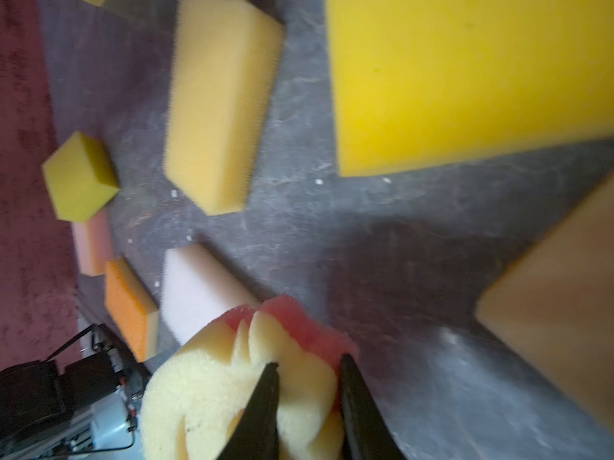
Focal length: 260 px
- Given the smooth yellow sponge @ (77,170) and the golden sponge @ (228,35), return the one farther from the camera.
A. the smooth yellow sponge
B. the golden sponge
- A.
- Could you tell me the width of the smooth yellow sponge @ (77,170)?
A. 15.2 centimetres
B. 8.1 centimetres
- B.
